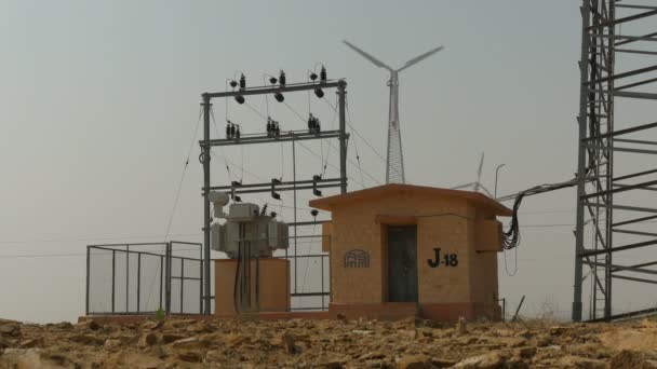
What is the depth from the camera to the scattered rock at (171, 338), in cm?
1437.5
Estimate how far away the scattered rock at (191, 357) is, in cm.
1214.8
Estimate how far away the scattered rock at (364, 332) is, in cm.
1606.2
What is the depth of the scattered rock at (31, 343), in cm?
1371.9
